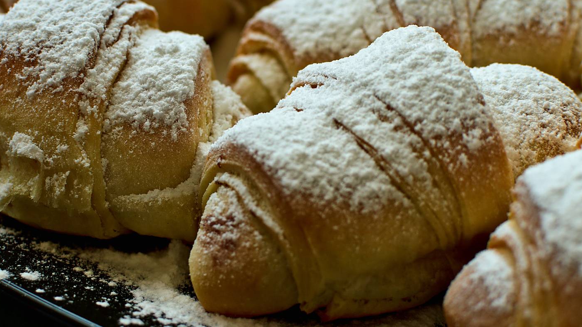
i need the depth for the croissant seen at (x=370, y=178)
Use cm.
22.5 cm
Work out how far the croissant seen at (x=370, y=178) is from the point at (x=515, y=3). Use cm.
8.1 cm
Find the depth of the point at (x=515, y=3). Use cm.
27.7 cm
